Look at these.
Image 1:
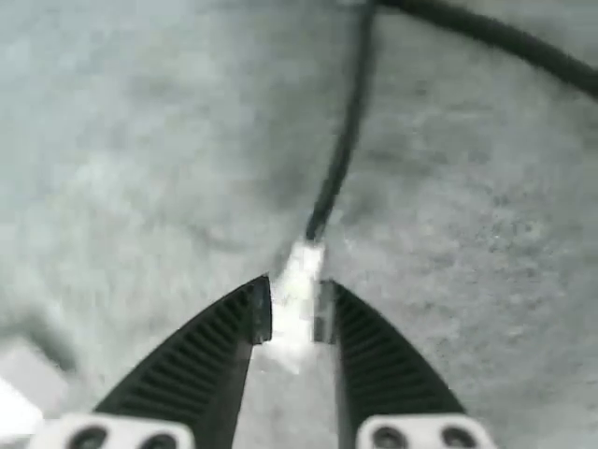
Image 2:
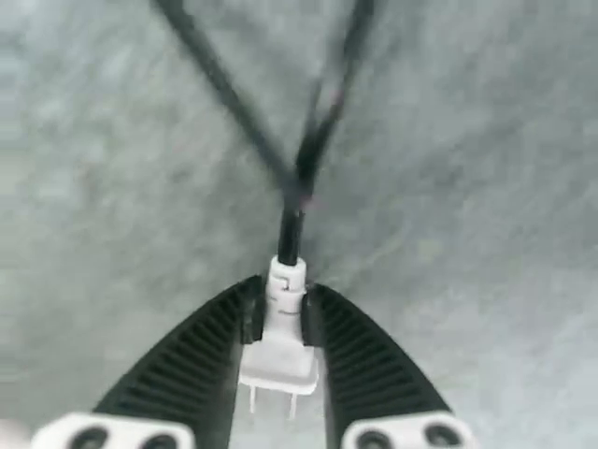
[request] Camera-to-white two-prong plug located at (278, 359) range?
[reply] Around 0.129 m
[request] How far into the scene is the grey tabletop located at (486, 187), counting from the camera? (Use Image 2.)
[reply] Around 0.122 m
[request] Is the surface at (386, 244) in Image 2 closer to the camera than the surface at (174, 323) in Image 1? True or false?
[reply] True
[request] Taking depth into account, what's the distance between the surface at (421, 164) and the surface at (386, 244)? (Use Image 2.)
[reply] Around 0.029 m
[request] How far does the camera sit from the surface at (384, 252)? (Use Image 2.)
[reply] Around 0.137 m
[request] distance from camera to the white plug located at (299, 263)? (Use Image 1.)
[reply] Around 0.149 m
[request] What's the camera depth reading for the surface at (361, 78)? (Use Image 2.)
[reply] Around 0.109 m
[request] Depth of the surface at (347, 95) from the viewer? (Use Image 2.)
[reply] Around 0.111 m
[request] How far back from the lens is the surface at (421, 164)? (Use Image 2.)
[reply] Around 0.120 m
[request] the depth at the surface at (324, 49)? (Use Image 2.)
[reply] Around 0.105 m
